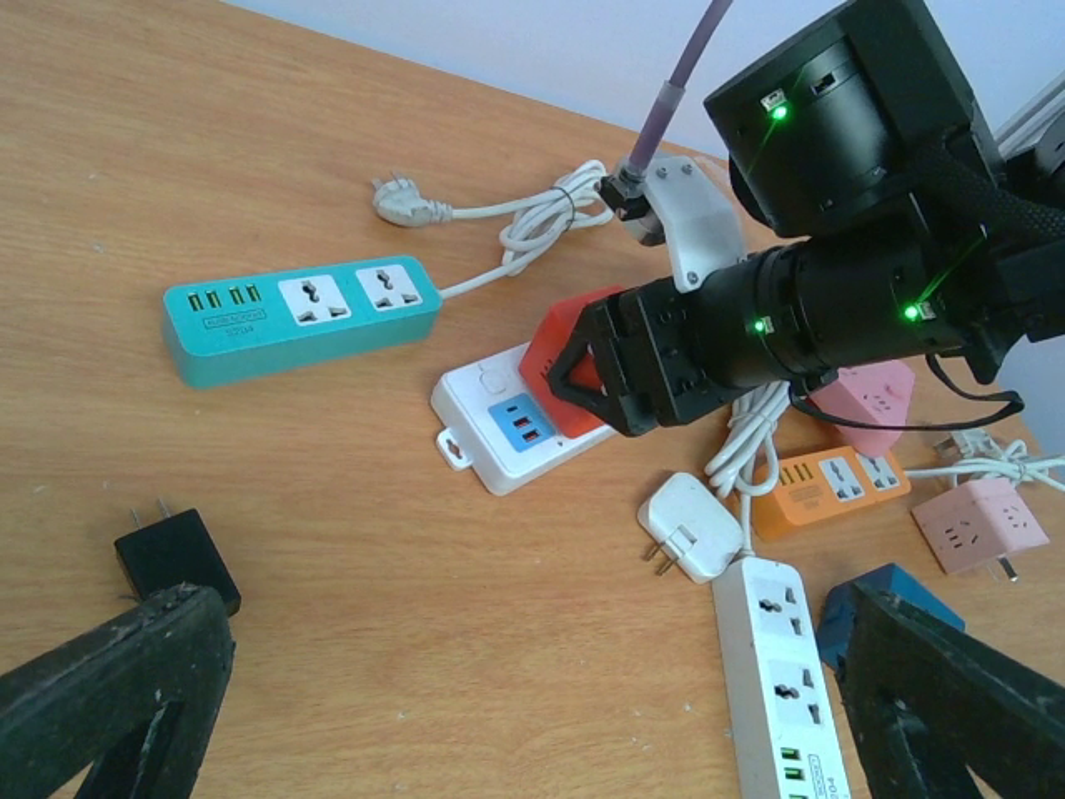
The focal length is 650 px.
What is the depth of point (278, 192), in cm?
46.0
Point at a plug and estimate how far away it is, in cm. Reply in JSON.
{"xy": [689, 525], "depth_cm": 42.4}
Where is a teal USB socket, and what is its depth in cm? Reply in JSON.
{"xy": [238, 328], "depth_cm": 35.2}
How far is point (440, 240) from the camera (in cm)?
50.0
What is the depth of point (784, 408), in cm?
50.9
